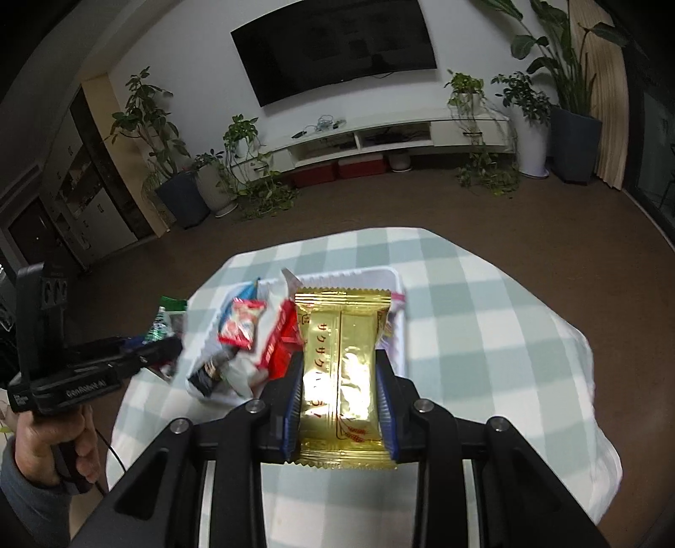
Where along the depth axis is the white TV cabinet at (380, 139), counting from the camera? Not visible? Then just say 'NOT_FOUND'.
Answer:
1614 millimetres
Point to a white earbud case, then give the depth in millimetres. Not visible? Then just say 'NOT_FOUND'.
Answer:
NOT_FOUND
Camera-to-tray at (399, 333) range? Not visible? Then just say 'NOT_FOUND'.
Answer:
268 millimetres
